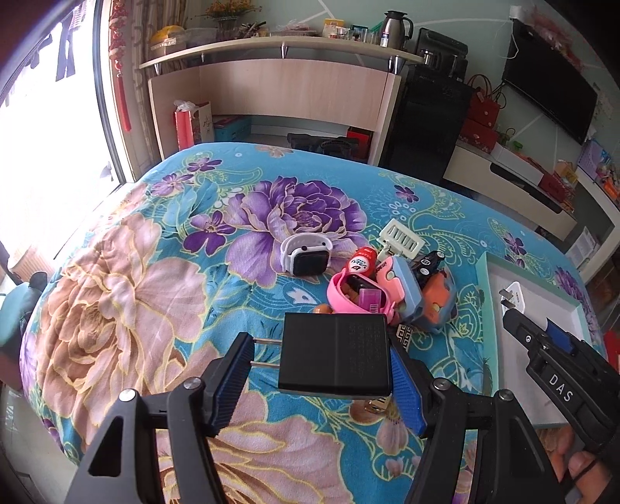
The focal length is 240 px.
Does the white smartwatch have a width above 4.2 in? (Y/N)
N

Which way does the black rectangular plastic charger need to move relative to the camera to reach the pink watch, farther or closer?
farther

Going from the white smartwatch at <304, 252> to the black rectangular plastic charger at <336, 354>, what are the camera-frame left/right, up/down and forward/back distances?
right: 0.8 in; down: 2.2 in; back: 5.1 in

